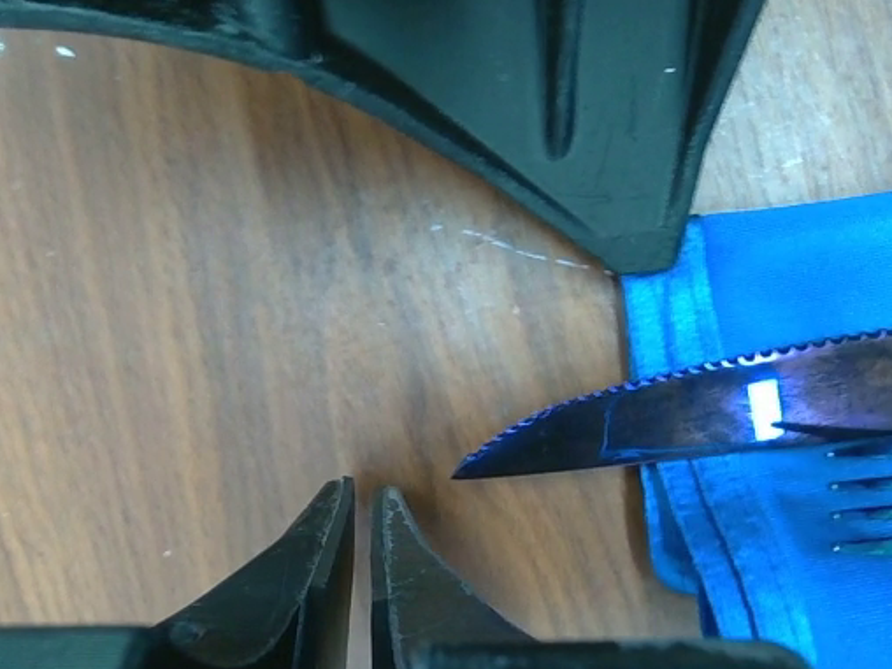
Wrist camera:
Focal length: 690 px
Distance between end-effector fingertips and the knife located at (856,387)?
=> 3.7 inches.
